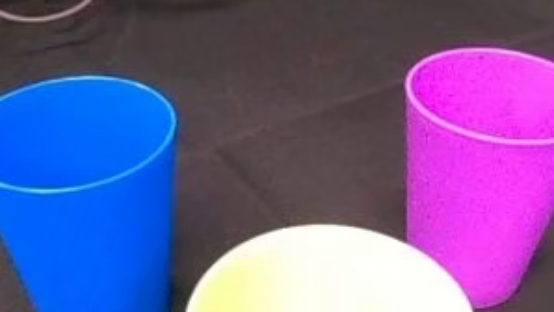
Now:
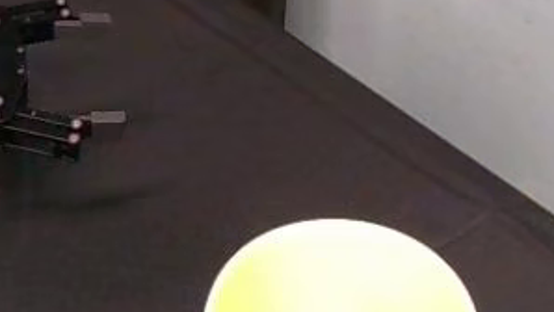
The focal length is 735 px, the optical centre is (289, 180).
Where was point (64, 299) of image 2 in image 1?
[176, 66]
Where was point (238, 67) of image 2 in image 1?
out of view
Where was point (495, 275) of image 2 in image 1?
out of view
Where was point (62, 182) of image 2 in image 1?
out of view
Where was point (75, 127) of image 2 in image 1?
out of view
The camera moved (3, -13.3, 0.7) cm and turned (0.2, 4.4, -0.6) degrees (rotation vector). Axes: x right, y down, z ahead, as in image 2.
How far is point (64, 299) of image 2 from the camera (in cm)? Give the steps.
Match in image 1: (176, 66)
Lens distortion: small
With the camera's turn undone = (176, 66) rotated by (-0.2, -4.4, 0.6) degrees = (119, 65)
Parallax in y = 65 - 299 = -234 px
Pixels from centre = 65 - 180 = -115 px
Depth = (focal length × move down - pixels from centre × move ahead) / parallax = (735 × (-13.3) - (-115) × 0.7) / (-234) = (-9775.5 - (-80.5)) / (-234) = -9695 / (-234) = 41.4 cm
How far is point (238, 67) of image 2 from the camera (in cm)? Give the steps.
Match in image 1: out of view, so can't triangulate
Depth by eye ≈ 65.0 cm
